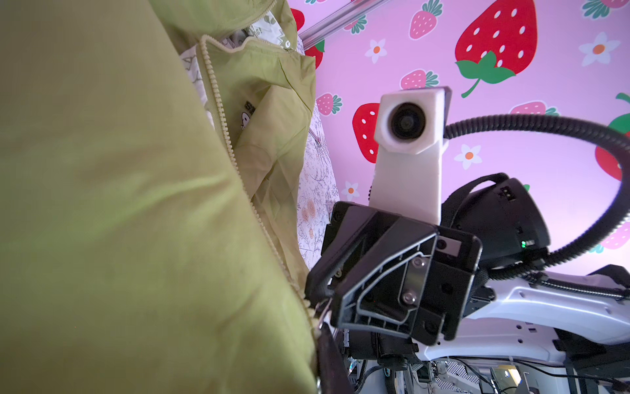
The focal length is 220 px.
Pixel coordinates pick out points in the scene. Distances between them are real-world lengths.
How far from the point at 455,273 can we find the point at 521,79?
68.7 cm

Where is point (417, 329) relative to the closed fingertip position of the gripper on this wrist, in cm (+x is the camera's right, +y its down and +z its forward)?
(7.0, 2.1, 4.3)

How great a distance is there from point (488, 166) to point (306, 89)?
1.780ft

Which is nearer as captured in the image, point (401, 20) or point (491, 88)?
point (491, 88)

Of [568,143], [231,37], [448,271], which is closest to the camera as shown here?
[448,271]

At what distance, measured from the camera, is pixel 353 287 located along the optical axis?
0.305 ft

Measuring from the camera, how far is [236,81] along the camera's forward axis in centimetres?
29.4

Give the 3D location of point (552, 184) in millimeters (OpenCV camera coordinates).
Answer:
(612, -54, 548)

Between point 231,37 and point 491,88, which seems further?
point 491,88

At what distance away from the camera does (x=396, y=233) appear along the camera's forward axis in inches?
4.89

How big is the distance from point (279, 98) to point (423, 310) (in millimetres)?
293

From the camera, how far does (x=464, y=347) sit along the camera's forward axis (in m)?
0.364

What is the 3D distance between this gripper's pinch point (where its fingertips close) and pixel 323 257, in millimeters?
33

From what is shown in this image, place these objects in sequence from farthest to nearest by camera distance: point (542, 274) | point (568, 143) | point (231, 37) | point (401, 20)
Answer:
point (401, 20)
point (568, 143)
point (231, 37)
point (542, 274)

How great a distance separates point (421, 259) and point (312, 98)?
13.29 inches

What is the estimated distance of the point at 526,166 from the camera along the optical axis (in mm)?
562

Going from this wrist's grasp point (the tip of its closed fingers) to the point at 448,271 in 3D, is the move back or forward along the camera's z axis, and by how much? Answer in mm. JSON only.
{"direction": "forward", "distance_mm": 42}

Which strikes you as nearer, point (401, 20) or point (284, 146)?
point (284, 146)

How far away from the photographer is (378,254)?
110 millimetres

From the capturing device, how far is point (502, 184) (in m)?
0.177

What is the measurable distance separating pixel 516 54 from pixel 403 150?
2.260 feet

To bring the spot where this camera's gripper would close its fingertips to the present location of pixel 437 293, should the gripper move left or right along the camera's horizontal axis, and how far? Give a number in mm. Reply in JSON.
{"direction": "right", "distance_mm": 84}

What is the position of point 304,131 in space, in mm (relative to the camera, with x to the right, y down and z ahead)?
(-3, -117, 369)

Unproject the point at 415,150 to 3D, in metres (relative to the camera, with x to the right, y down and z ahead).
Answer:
(0.066, -0.031, 0.132)

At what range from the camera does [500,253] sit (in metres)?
0.173

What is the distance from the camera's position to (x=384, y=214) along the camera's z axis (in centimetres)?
15.0

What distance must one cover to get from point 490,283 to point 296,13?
0.742 m
